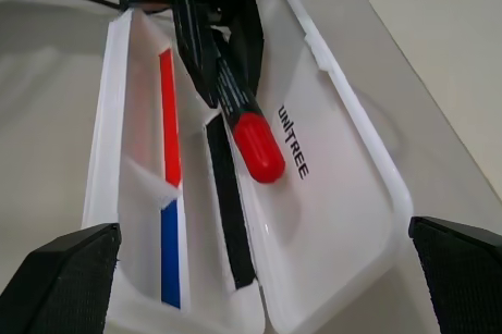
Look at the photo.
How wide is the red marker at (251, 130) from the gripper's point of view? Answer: 1.5 cm
